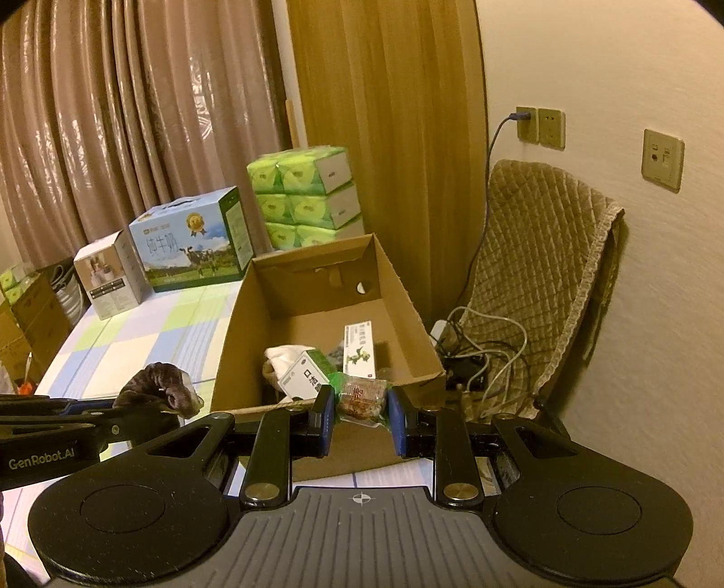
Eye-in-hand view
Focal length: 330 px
Check whether the distance from the camera to point (212, 124) is below 3000 mm. True or false?
true
Give me the range from the camera to point (390, 282).
471 mm
Estimate how far from the lens point (396, 378) is.
453 mm
Find the distance between point (515, 142) and the camera.
720 mm
Which one is less deep in the scene, point (505, 136) or point (435, 293)?
point (505, 136)
How far is point (625, 301) from where the picture was taken?
514 mm
